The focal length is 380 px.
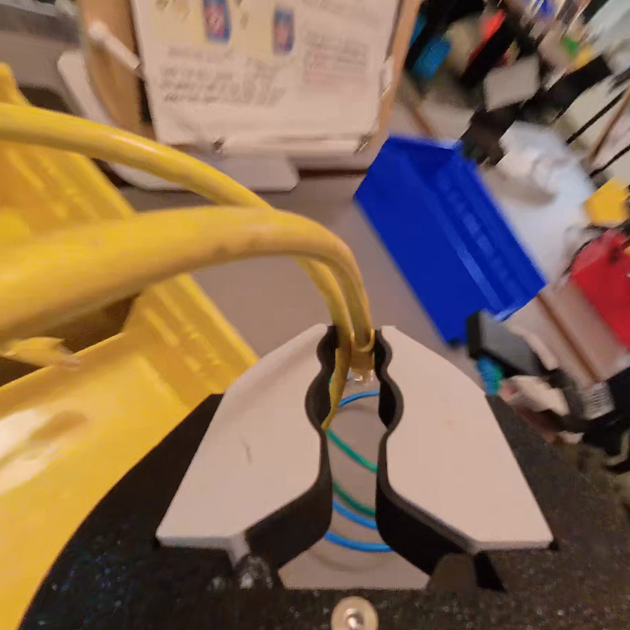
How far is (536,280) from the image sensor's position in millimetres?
608

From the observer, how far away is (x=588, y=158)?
1092 mm

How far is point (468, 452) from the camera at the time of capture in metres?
0.07

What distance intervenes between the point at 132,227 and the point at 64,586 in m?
0.05

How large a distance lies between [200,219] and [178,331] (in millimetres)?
238

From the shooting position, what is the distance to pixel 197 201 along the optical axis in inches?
17.43

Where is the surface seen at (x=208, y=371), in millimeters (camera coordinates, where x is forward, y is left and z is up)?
(277, 73, -43)

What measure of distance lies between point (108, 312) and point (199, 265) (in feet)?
0.99

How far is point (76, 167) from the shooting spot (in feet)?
0.89

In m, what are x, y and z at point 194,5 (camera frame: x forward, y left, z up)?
(0.288, 0.075, 0.198)

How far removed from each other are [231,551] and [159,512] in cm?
1.5

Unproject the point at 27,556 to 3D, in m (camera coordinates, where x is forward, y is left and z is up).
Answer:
(0.226, 0.166, -0.143)

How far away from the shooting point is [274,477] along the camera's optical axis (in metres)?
0.07

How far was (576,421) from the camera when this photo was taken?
396 millimetres

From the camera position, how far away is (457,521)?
0.06 metres

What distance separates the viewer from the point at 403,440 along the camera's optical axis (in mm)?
77
